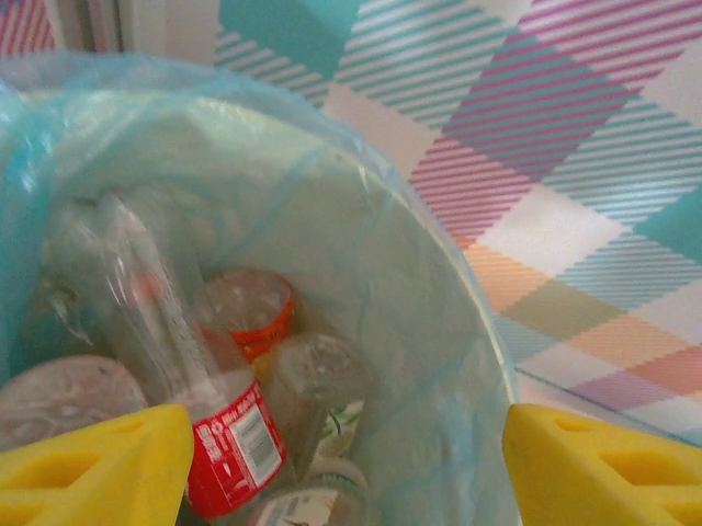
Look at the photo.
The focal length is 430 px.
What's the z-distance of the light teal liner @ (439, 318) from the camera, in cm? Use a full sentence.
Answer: From the lens, the light teal liner @ (439, 318) is about 20.6 centimetres away.
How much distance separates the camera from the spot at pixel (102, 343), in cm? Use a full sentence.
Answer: The camera sees the spot at pixel (102, 343) at a depth of 22.1 centimetres.
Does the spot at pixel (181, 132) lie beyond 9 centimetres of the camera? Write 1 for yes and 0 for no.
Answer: 1
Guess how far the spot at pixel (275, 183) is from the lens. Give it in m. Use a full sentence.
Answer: From the viewpoint of this photo, the spot at pixel (275, 183) is 0.228 metres away.
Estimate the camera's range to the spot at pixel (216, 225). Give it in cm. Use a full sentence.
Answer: From where the picture was taken, the spot at pixel (216, 225) is about 25.7 centimetres away.
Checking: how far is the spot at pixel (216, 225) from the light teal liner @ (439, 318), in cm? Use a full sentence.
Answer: In the real scene, the spot at pixel (216, 225) and the light teal liner @ (439, 318) are separated by 14.0 centimetres, point to point.
